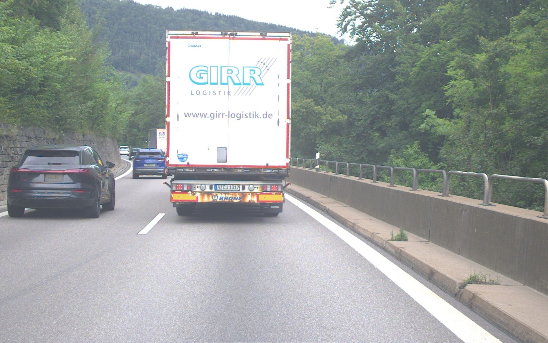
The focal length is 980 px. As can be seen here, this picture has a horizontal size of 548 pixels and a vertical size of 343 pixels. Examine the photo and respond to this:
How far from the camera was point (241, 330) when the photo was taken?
8.44 m

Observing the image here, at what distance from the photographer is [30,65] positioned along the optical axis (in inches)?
1070

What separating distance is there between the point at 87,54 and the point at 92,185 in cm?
2335

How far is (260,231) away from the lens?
62.5 ft

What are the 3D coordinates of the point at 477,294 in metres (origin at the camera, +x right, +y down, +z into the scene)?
(2.05, 1.25, 9.73)

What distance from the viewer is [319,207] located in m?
26.8

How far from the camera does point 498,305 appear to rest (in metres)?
8.98

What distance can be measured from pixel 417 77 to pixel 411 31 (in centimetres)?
389

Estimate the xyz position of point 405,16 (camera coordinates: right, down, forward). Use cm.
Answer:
(816, -923, 5996)

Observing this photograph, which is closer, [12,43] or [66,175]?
[66,175]

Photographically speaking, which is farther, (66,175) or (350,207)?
(350,207)

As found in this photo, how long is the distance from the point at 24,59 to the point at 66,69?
7996mm

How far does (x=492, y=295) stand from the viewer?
9508 mm

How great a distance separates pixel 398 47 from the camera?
57.5 m

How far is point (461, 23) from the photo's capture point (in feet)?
174

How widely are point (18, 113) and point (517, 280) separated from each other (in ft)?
75.8

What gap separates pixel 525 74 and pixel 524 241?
30.0 metres

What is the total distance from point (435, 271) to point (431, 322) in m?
3.00

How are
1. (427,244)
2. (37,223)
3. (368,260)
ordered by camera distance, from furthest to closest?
(37,223) > (427,244) > (368,260)

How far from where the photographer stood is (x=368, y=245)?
15.9m

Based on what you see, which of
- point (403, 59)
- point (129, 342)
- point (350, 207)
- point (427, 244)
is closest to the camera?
point (129, 342)

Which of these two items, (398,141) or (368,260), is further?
(398,141)

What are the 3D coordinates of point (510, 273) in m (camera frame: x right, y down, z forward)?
(2.67, 1.18, 10.98)
